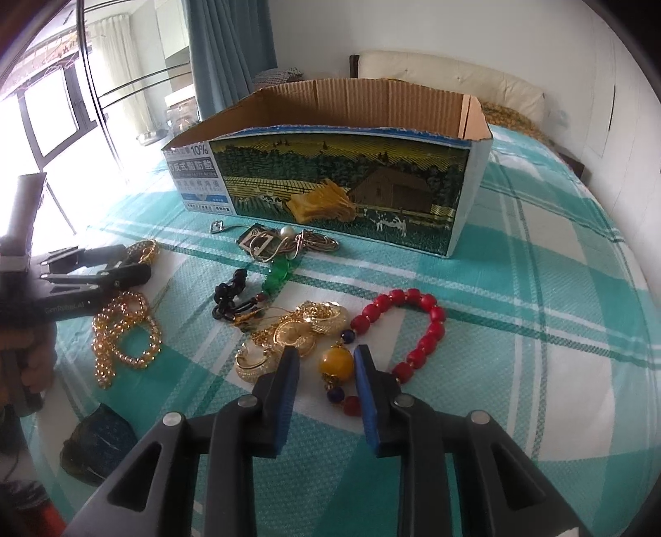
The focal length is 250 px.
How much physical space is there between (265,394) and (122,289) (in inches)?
7.57

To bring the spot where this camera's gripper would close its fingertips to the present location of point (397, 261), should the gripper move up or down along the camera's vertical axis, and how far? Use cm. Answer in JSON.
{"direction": "up", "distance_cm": 5.3}

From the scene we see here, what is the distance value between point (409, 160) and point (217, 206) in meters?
0.183

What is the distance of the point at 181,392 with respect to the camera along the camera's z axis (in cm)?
12.1

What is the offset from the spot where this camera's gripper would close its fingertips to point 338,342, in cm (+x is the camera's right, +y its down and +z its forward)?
(0.6, -0.6, 0.3)

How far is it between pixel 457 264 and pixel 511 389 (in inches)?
3.66

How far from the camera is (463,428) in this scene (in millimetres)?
60

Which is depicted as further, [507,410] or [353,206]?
[353,206]

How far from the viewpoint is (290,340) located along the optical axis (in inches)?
5.16

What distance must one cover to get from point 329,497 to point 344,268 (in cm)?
13.6

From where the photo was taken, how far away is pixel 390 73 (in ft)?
4.946

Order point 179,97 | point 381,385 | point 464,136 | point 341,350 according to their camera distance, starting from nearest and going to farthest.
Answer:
1. point 381,385
2. point 341,350
3. point 464,136
4. point 179,97

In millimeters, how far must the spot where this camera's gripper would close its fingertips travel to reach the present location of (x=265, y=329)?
40

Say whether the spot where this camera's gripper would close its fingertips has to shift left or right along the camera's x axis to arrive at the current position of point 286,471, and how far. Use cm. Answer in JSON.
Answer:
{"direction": "left", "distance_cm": 1.9}

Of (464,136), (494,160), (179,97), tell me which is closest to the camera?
(464,136)

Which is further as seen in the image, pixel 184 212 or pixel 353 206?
pixel 184 212

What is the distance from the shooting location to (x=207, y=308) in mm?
159

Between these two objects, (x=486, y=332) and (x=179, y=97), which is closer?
(x=486, y=332)

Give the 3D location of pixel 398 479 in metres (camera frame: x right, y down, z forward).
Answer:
(0.032, 0.086, 0.086)

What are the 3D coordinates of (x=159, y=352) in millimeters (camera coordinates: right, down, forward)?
(-111, 44, 139)

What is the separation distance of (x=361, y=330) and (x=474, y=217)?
6.04 inches

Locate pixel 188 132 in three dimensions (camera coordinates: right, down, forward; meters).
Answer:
(-0.160, -0.178, 0.223)

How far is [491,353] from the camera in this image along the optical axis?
11.7 centimetres

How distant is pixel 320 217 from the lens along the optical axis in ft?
0.611

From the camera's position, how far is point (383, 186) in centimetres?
14.5

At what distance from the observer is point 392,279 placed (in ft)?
0.521

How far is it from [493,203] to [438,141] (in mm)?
149
